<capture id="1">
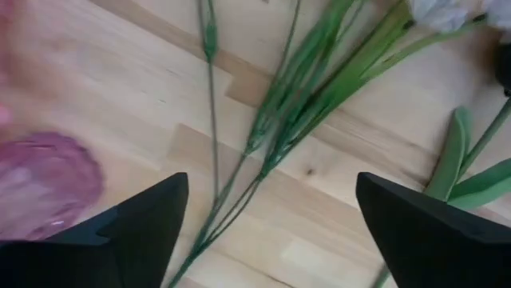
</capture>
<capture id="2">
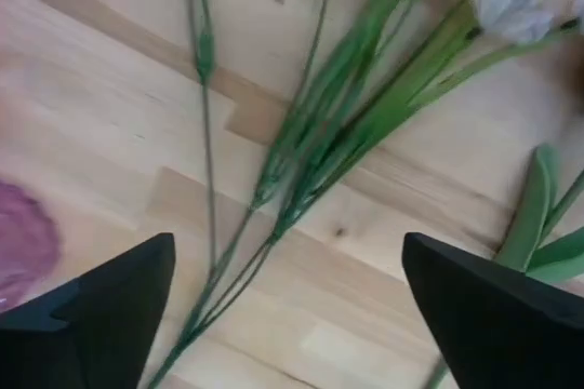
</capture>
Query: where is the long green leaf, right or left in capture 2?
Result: Right
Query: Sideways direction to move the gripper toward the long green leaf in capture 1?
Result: Right
